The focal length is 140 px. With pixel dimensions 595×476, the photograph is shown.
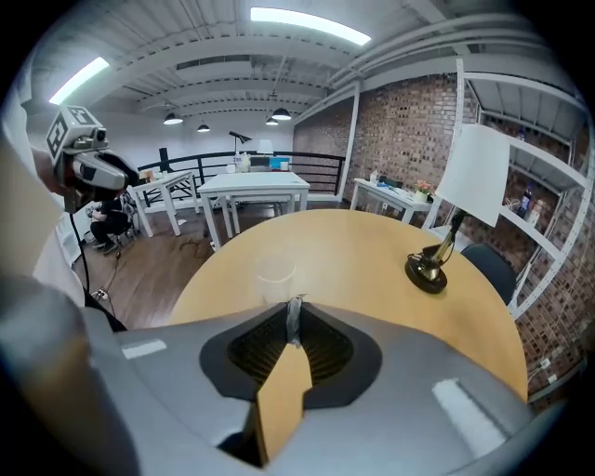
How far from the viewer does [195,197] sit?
209.8 cm

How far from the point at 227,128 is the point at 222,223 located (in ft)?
17.151

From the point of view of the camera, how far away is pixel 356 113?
6.689ft

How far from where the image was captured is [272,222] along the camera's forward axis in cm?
50.8

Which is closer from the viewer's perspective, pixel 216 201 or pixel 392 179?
pixel 392 179

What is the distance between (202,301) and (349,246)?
0.403 metres

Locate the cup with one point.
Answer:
[276, 276]

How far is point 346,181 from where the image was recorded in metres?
2.887

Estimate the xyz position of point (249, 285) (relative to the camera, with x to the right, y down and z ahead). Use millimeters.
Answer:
(-100, 103, 277)

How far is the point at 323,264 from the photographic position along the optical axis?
0.346 metres

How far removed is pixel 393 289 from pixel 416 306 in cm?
6.4

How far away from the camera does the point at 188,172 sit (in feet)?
5.662

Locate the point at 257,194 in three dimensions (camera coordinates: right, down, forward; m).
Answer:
(-0.304, -0.321, 1.012)

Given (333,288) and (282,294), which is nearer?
(282,294)

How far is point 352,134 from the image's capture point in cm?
225.1

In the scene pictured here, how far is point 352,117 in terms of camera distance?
6.871 ft

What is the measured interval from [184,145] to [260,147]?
5722 mm

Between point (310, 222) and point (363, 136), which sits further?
point (363, 136)
